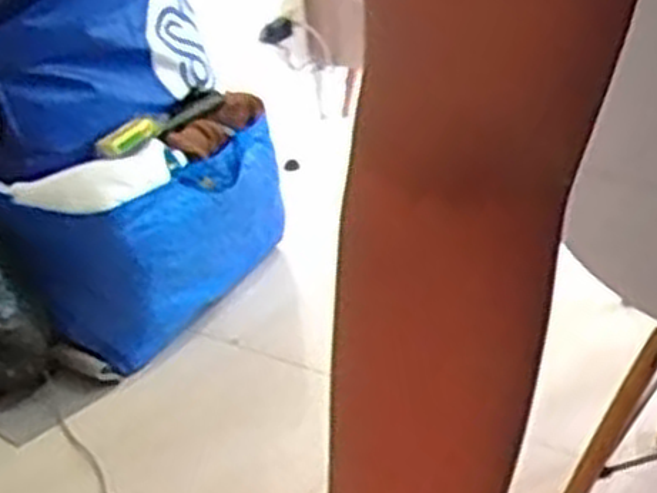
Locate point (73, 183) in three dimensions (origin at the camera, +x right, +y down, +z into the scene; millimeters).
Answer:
(-374, -91, 1543)

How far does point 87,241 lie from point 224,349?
11.80 inches

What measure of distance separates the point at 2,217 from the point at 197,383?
38.3 cm

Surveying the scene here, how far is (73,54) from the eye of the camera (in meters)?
1.58

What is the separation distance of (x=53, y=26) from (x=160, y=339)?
1.668 ft

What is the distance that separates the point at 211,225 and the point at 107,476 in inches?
17.28

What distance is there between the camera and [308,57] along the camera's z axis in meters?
2.39

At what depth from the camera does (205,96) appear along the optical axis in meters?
1.73

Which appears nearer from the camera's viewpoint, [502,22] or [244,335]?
[502,22]

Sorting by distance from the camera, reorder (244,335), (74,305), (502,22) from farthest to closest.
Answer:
(244,335)
(74,305)
(502,22)

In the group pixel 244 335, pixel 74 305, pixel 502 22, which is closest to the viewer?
pixel 502 22

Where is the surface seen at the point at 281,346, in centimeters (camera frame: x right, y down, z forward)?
(-8.4, 18.0, 185.9)

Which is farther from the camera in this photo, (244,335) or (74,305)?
(244,335)

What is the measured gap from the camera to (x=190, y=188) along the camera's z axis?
162.7 centimetres

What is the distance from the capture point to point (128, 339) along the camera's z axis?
1.65 metres

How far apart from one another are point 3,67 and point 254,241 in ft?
1.75

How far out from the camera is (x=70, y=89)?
5.250 ft

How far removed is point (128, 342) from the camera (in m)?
1.65

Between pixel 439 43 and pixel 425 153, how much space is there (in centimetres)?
3.7

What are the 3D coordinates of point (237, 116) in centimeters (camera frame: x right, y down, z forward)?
(-15.0, -21.2, 174.0)

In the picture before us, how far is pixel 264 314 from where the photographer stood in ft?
6.11

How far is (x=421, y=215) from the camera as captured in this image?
362 millimetres
